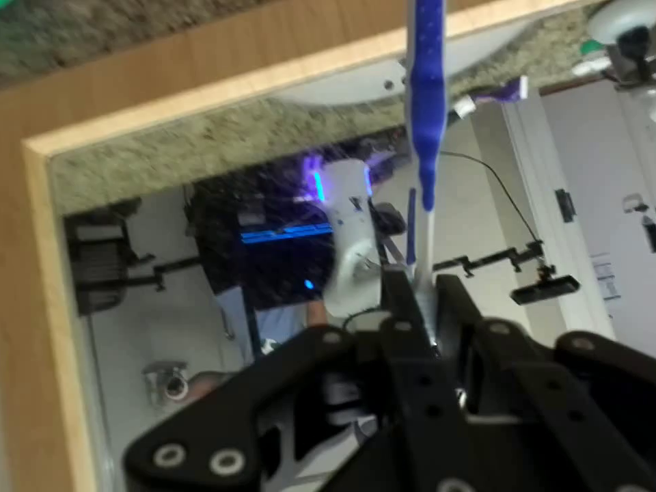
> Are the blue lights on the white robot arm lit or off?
The blue lights are lit.
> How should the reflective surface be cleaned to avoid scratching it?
Wipe gently with a soft cloth.
> the spot seen at 427,102 vs the point at 510,444, which is further away
Answer in JSON.
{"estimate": "spot seen at 427,102"}
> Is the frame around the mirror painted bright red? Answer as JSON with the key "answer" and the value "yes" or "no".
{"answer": "no"}
